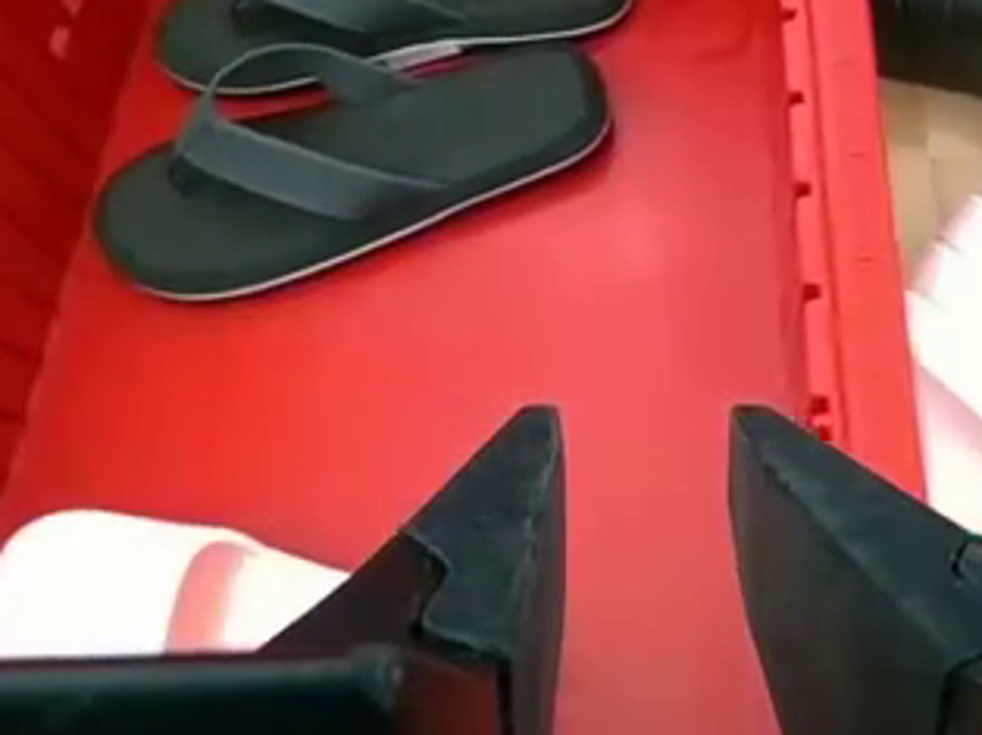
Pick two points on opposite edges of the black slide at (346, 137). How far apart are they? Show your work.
Actual size ≈ 27.4 cm
Endpoints: (97, 237), (571, 48)
Apparent size = √((571 − 97)² + (237 − 48)²) = 510 px
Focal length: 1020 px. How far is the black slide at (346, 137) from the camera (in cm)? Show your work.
Distance from the camera = focal length × actual size ÷ apparent size = 1020 × 27.4 ÷ 510 = 54.8 cm
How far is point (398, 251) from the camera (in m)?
0.525
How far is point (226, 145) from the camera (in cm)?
50.6
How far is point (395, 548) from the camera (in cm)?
7.3
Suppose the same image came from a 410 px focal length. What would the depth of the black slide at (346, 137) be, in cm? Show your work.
Distance from the camera = focal length × actual size ÷ apparent size = 410 × 27.4 ÷ 510 = 22.0 cm
